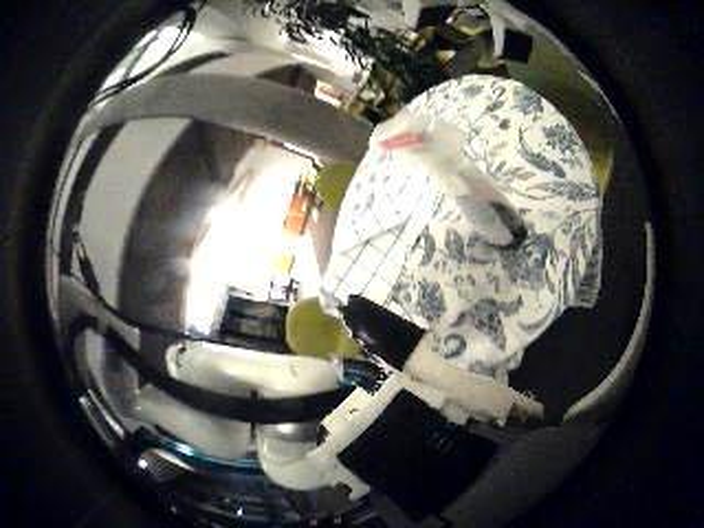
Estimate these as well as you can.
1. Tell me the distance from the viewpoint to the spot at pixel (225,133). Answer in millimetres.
Close to 1362 millimetres.
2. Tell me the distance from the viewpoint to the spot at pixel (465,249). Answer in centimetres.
Maybe 26.2 centimetres.
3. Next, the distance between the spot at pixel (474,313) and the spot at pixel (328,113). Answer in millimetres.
About 1985 millimetres.
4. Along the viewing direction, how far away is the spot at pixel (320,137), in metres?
It's 1.438 metres away.
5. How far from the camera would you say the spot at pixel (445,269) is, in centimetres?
The depth is 29.0 centimetres.
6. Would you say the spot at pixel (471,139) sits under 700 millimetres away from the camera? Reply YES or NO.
YES
